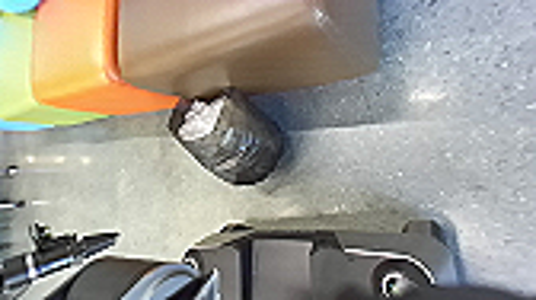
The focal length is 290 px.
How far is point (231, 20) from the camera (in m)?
0.529
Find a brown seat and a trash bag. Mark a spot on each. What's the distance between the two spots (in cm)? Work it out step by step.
Brown seat: at (247, 39), depth: about 53.5 cm
Trash bag: at (244, 151), depth: about 78.6 cm
Offset in the image plane: about 21.1 cm
Depth offset = 78.6 - 53.5 = 25.1 cm
Straight-line distance = sqrt(offset in the image plane^2 + depth offset^2) = sqrt(21.1^2 + 25.1^2) = 32.8 cm
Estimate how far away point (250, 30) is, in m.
0.517
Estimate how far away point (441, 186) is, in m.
0.707
